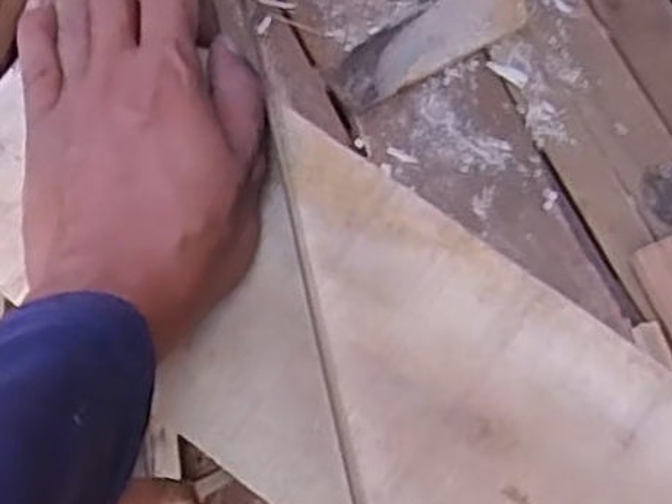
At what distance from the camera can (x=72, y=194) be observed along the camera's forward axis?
0.335 metres

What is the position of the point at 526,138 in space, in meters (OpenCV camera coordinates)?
(0.234, -0.139, 1.198)

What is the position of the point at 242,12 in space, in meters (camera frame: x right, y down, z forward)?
(-0.118, -0.303, 1.233)

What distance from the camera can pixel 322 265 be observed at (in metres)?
0.359

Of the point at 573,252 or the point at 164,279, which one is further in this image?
the point at 573,252

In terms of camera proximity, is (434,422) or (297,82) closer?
(434,422)

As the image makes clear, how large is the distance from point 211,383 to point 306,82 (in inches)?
34.99

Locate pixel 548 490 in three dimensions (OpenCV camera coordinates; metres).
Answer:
(0.074, 0.082, 0.339)

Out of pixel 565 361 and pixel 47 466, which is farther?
pixel 565 361

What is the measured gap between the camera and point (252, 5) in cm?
123.7

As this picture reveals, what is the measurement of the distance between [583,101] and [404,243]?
0.903 m

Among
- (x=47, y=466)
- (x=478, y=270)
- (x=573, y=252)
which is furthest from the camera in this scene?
(x=573, y=252)

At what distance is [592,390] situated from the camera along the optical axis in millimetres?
347

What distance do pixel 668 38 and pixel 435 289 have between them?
98.5 centimetres

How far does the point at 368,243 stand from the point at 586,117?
0.900 metres

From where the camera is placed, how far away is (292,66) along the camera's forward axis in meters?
1.214

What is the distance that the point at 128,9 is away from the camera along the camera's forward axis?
13.82 inches

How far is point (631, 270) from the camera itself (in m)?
1.144

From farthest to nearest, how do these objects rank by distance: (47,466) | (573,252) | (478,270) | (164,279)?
(573,252) > (478,270) > (164,279) > (47,466)

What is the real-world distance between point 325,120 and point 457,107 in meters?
0.162

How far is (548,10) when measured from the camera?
1.231 metres

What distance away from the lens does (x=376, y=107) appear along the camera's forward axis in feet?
3.924

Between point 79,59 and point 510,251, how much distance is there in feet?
2.878
